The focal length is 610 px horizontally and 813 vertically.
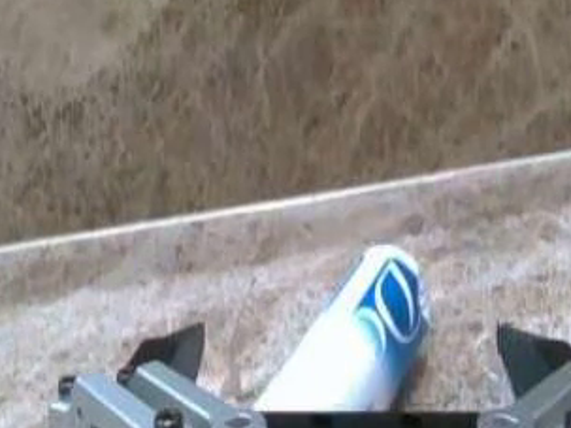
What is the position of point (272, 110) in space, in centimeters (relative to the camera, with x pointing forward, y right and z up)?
(36.1, -0.8, 4.6)

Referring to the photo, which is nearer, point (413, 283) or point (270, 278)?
point (413, 283)

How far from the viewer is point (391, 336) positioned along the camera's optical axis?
0.237 m

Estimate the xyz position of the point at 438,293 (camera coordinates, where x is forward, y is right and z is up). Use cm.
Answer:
(30.7, 7.6, -2.9)

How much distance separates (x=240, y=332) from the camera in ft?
0.989

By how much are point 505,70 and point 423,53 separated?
0.180 feet

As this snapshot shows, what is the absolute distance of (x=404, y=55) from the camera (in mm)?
359

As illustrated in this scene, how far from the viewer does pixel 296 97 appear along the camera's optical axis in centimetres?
36.0

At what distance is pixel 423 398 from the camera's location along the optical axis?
0.854ft

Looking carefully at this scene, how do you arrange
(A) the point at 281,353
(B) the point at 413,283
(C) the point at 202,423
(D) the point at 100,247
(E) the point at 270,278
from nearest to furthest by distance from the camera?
(C) the point at 202,423
(B) the point at 413,283
(A) the point at 281,353
(E) the point at 270,278
(D) the point at 100,247

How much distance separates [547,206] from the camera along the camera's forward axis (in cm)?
35.3

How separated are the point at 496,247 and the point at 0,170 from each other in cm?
27.7

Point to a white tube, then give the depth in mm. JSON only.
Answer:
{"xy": [353, 332], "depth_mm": 231}

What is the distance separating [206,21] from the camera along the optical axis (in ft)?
1.117

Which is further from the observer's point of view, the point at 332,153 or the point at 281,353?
the point at 332,153

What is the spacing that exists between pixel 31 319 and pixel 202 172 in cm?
10.8

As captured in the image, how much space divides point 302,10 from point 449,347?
0.526 feet

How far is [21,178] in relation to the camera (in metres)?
0.357
